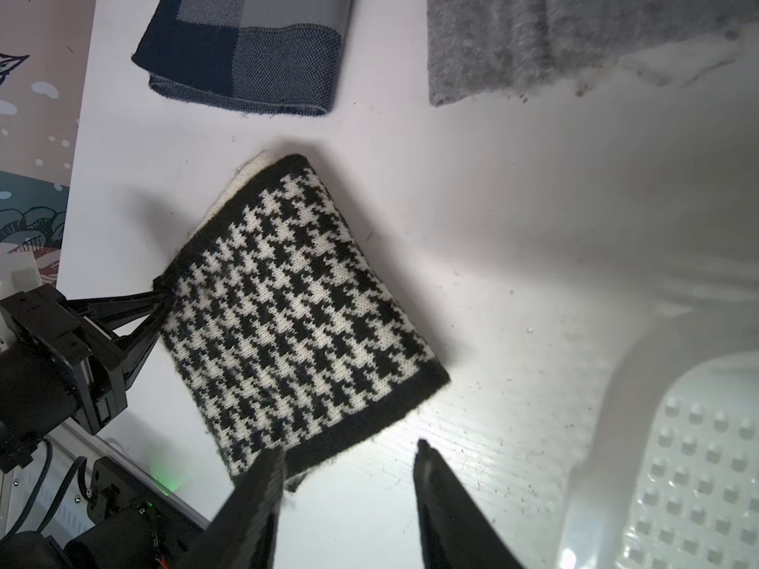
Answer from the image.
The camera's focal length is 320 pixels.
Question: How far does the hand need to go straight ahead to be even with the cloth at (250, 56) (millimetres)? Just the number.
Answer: 269

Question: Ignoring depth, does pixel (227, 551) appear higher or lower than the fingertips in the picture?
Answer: lower

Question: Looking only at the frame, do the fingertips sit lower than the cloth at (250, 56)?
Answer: yes

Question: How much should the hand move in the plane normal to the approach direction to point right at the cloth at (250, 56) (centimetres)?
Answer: 8.5 left, 12.9 up

